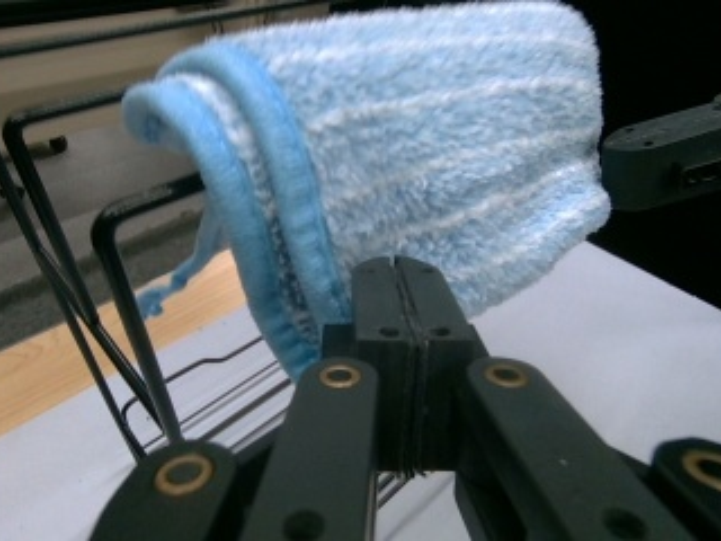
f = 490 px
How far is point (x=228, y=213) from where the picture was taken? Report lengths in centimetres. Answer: 11.2 cm.
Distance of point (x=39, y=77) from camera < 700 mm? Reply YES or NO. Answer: NO.
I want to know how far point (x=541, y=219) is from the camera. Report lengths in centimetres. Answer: 15.9 cm.
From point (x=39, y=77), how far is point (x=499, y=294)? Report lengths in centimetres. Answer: 134.0 cm.
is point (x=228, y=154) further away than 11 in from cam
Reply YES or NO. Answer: NO.
